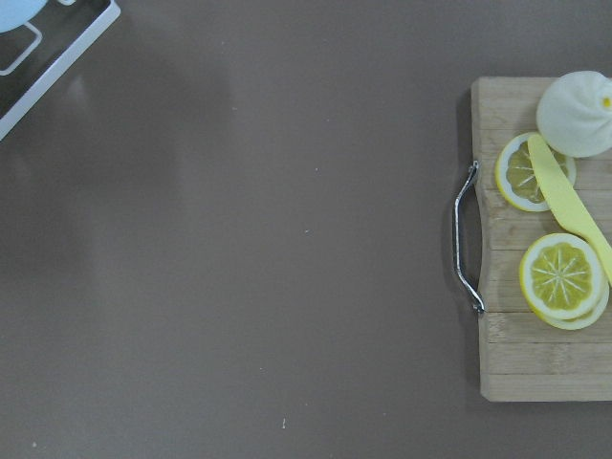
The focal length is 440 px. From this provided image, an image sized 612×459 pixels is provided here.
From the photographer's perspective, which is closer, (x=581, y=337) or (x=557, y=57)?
(x=581, y=337)

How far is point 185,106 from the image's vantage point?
345mm

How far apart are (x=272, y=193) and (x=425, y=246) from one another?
0.407ft

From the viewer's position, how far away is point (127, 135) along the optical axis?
1.125 ft

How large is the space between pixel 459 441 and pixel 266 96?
11.83 inches

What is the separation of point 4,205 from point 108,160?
0.086m

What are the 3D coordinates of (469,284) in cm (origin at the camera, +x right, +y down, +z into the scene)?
(12.4, 4.0, 33.8)

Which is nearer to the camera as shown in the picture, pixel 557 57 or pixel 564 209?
pixel 564 209

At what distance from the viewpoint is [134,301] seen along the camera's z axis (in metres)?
0.335

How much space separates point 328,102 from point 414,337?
19.2 centimetres

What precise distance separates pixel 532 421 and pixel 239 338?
22.9cm

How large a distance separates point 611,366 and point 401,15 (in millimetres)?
309

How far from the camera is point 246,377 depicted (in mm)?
333

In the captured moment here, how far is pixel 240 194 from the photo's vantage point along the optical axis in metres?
0.342

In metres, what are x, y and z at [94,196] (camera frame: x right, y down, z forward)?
(-0.162, -0.027, 0.340)

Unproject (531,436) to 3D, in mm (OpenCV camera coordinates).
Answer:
(169, 154, 333)

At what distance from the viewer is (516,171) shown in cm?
32.8

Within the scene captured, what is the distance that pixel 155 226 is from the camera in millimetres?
339

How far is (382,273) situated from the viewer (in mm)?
340

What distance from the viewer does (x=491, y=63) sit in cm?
35.1

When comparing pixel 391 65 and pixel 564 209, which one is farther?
pixel 391 65
